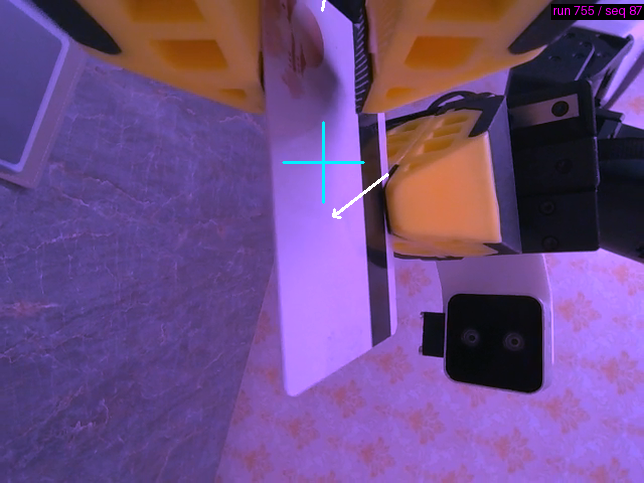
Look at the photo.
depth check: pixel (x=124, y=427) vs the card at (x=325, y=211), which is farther pixel (x=124, y=427)
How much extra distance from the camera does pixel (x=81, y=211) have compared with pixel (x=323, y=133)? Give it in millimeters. 209
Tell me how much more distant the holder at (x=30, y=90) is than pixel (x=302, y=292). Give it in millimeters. 163
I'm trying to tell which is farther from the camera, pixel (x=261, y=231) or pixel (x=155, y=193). pixel (x=261, y=231)
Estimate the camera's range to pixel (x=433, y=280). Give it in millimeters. 639
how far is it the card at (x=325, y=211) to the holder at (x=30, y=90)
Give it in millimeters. 255
